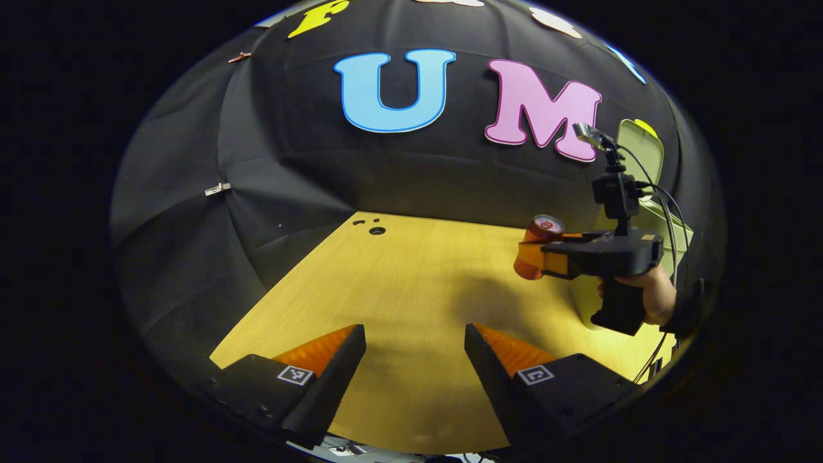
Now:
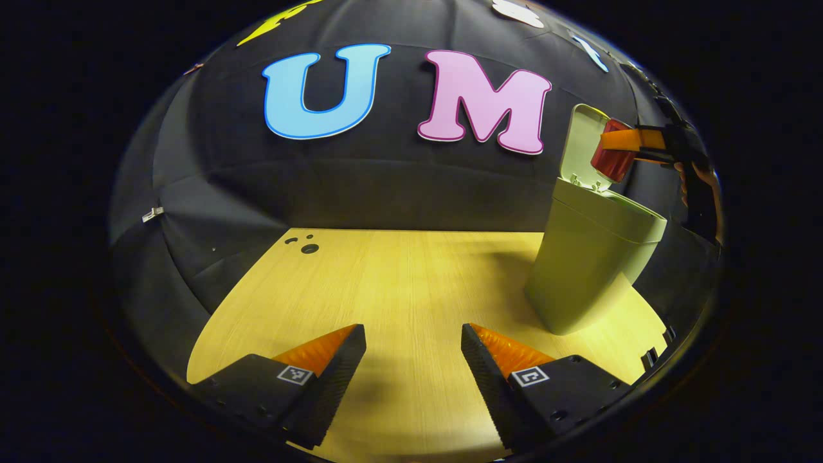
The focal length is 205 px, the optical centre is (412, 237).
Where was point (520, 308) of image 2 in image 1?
[560, 303]
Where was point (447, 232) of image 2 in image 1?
[503, 228]
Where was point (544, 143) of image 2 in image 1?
[596, 152]
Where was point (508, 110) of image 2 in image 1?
[564, 119]
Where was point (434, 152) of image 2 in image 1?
[498, 153]
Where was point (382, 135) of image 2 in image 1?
[453, 134]
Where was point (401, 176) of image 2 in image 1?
[468, 173]
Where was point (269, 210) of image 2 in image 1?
[339, 194]
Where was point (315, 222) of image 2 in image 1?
[382, 208]
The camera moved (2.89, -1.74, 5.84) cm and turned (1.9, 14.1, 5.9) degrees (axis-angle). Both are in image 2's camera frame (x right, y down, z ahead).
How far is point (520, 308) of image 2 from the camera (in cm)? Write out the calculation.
Match in image 1: (560, 303)
Lens distortion: too large to triangulate
Estimated depth ≈ 37.2 cm
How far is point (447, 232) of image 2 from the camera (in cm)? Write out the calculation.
Match in image 1: (503, 228)
Lens distortion: small
Corrected for the turn = (503, 228) rotated by (-1.9, -14.1, -5.9) degrees = (447, 229)
Disparity in y = 229 - 232 = -3 px, too small to triangulate
Estimated depth ≈ 67.6 cm
